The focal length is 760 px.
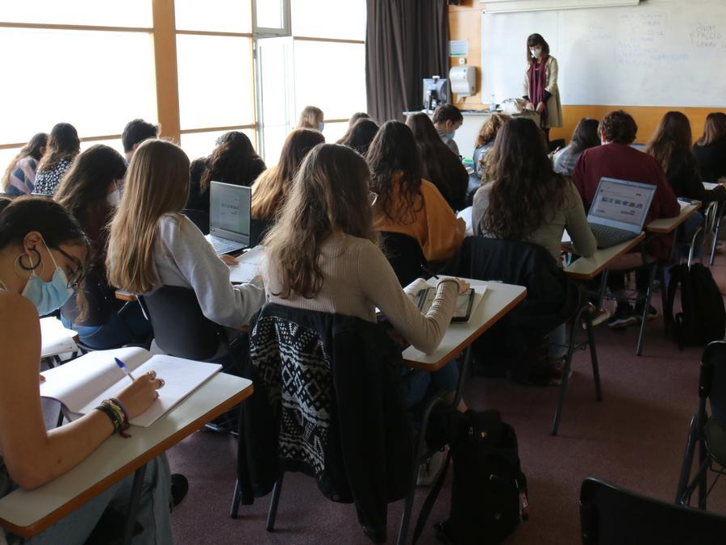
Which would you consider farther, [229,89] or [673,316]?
[229,89]

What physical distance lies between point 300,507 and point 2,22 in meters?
4.74

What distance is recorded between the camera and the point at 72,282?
1830 millimetres

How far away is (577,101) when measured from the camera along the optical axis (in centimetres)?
851

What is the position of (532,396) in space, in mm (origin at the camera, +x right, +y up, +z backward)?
(770, -563, -3467)

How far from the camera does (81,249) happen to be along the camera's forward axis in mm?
1721

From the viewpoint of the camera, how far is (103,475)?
1.51m

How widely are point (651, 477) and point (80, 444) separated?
80.5 inches

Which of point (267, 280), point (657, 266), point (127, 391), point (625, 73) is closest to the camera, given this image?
point (127, 391)

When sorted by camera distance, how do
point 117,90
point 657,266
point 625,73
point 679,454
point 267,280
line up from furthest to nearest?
point 625,73, point 117,90, point 657,266, point 679,454, point 267,280

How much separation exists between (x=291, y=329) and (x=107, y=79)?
521cm

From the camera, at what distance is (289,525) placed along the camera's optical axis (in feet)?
8.19

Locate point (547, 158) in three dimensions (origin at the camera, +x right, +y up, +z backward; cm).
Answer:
(75, 46, -310)

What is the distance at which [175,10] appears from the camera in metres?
6.81

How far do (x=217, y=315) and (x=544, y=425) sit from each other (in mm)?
1489

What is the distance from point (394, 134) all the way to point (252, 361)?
1.46 metres

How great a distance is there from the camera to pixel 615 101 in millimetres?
8253

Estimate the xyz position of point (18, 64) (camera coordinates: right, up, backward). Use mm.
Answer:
(-2656, 1603, -5846)

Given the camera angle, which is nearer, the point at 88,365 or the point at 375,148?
the point at 88,365

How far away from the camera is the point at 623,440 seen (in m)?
3.04

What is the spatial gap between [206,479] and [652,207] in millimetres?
2630

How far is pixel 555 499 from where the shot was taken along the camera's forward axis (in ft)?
8.55

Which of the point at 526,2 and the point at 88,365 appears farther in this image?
the point at 526,2
